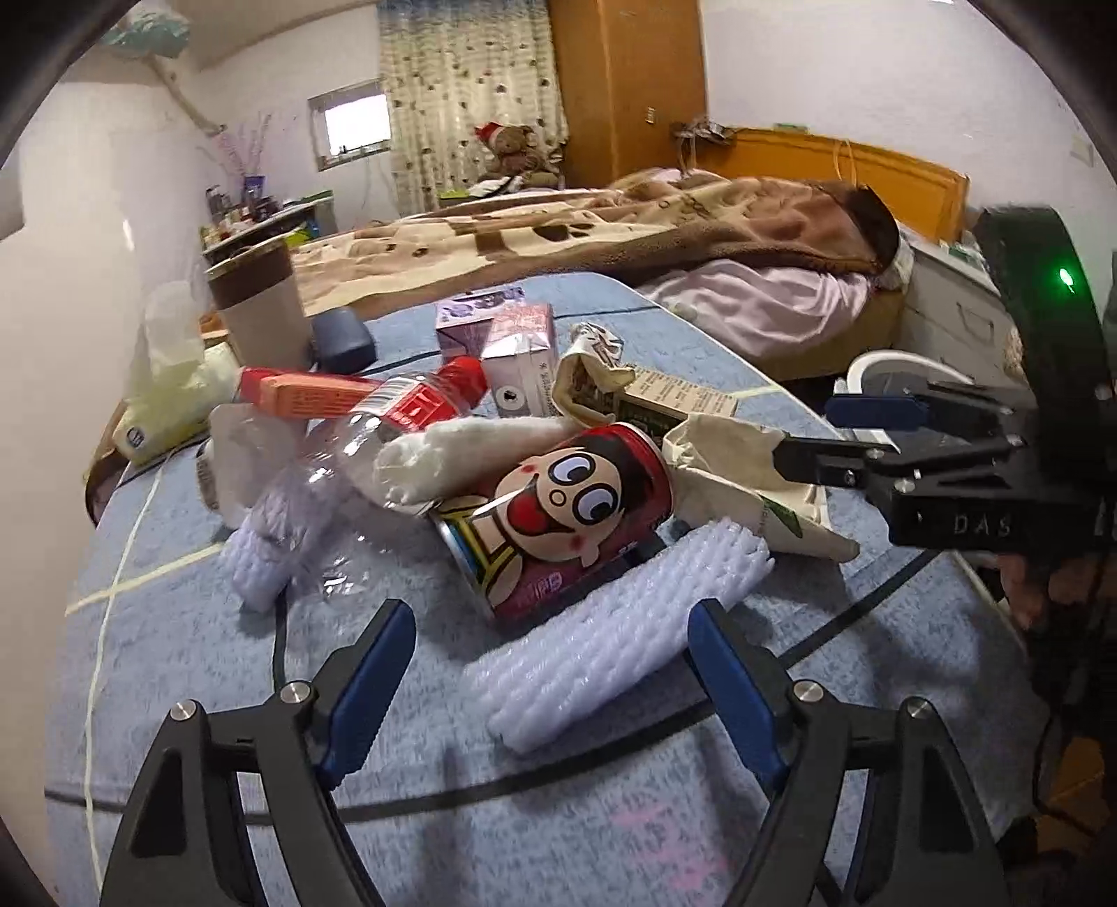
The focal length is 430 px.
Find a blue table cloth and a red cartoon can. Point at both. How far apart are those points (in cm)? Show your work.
Blue table cloth: pixel (641, 804), depth ≈ 10.4 cm
Red cartoon can: pixel (572, 508), depth ≈ 14.0 cm
Offset across the image ≈ 9.4 cm
Depth offset = 14.0 − 10.4 = 3.6 cm
Straight-line distance = √(offset across the image² + depth offset²) = √(9.4² + 3.6²) = 10.1 cm
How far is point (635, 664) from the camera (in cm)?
11.4
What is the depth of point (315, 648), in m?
0.150
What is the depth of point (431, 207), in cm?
205.0
